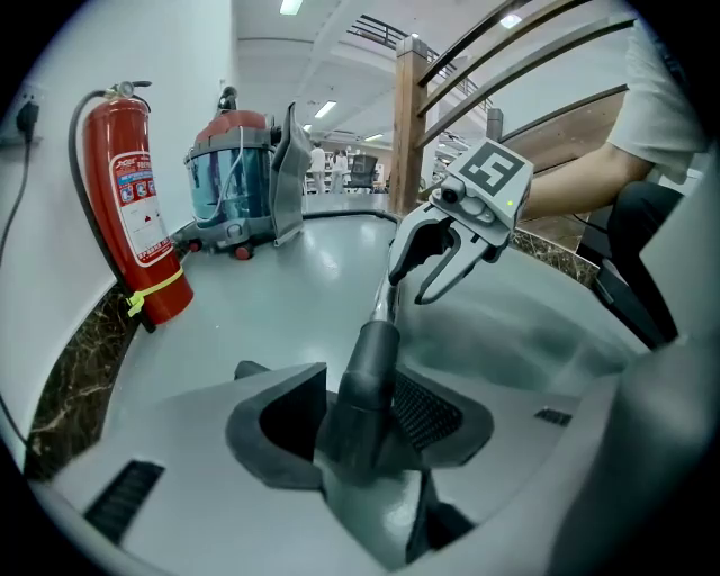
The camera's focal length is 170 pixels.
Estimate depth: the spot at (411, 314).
~0.284 m

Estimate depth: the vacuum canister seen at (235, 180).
~0.388 m

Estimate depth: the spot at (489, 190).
~0.132 m

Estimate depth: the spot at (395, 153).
~0.995 m

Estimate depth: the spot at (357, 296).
~0.325 m

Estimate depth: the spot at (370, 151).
~4.858 m

